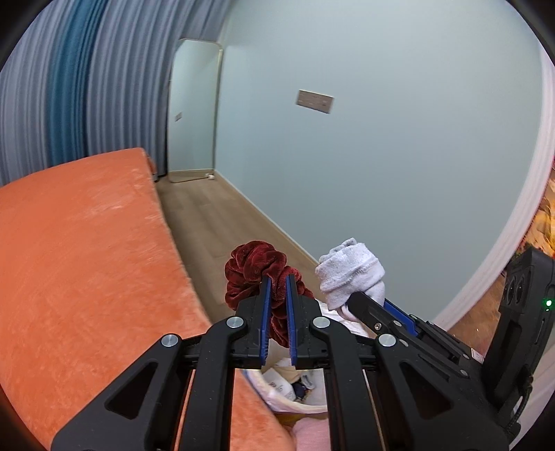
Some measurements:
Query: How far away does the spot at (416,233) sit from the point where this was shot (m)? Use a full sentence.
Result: Measured from the camera, the spot at (416,233) is 0.768 m away.
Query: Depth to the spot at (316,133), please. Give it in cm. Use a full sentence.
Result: The z-distance from the camera to the spot at (316,133) is 105.3 cm.
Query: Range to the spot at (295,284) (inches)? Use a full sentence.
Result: Seen from the camera, the spot at (295,284) lies at a depth of 4.4 in.
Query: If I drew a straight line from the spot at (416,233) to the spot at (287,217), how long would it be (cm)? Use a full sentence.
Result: The vector from the spot at (416,233) to the spot at (287,217) has a length of 81.7 cm.
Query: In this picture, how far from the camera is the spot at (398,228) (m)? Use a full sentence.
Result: Seen from the camera, the spot at (398,228) lies at a depth of 0.832 m.
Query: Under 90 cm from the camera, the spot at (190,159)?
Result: nope
